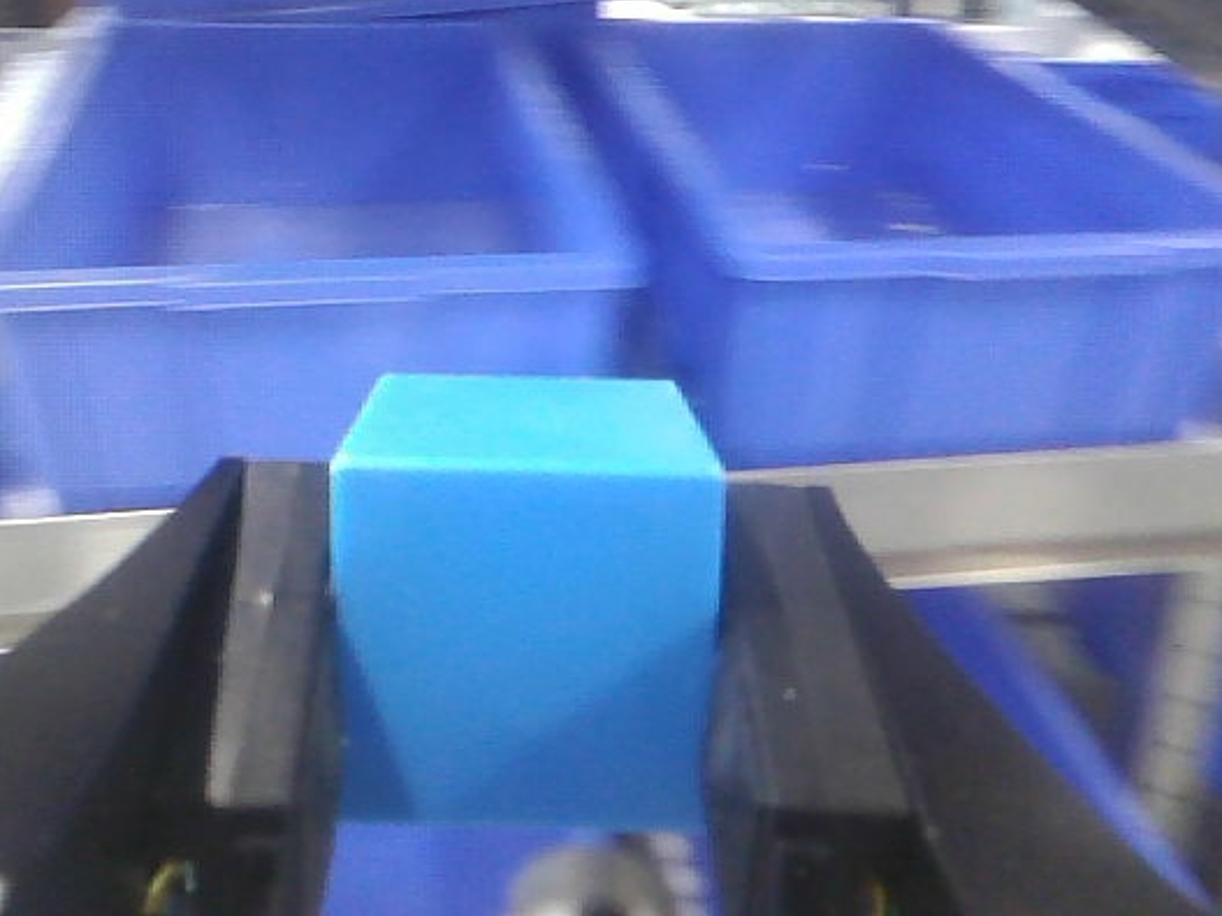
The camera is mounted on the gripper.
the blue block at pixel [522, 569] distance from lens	10.2 centimeters
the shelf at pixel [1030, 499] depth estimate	71.5 centimeters
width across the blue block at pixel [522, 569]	3.4 centimeters
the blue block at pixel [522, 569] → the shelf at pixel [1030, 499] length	70.4 centimeters
